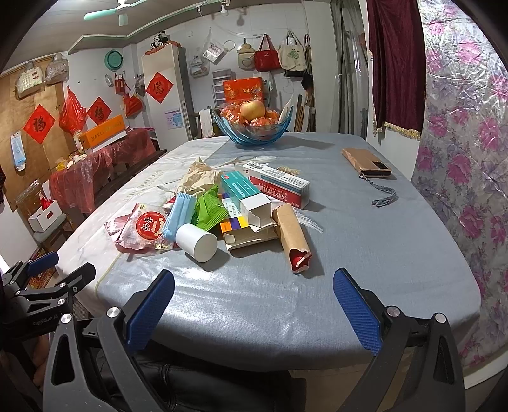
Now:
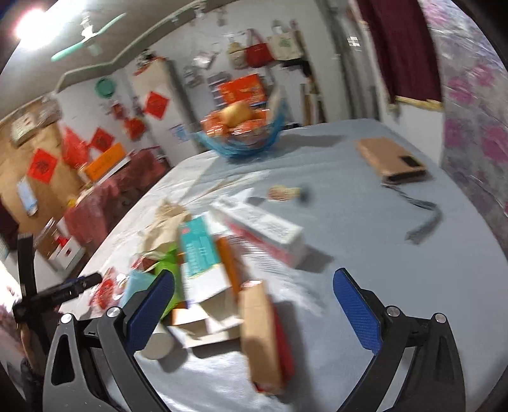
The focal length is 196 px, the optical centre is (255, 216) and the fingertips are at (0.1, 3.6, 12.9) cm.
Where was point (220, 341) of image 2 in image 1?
[257, 242]
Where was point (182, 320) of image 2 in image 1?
[228, 228]
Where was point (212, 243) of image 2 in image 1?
[252, 183]
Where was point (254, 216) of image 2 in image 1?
[278, 174]
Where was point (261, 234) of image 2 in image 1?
[284, 183]
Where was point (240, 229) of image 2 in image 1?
[265, 182]
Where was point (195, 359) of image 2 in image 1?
[235, 259]
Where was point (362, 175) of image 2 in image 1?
[345, 170]
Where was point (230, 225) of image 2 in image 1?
[257, 179]
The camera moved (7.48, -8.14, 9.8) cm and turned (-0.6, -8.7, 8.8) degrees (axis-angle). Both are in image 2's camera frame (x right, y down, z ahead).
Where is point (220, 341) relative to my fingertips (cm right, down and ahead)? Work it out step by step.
Same point in image 1: (257, 242)
Lens distortion: too large to triangulate
Depth ≈ 14.0 cm
Right of the camera ≈ -3.0 cm
Down from the camera ≈ 10.6 cm
From the fingertips = (right, down, depth) − fingertips = (-3.0, 10.6, 14.0) − (0.1, 3.6, 12.9) = (-3.1, 7.0, 1.1) cm
Between the fingers? no
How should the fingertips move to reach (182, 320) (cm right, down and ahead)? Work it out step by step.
Same point in image 1: (228, 228)
Lens distortion: too large to triangulate
Depth ≈ 15.4 cm
Right of the camera ≈ -6.8 cm
Down from the camera ≈ 9.7 cm
From the fingertips = (right, down, depth) − fingertips = (-6.8, 9.7, 15.4) − (0.1, 3.6, 12.9) = (-6.9, 6.1, 2.5) cm
Between the fingers? no
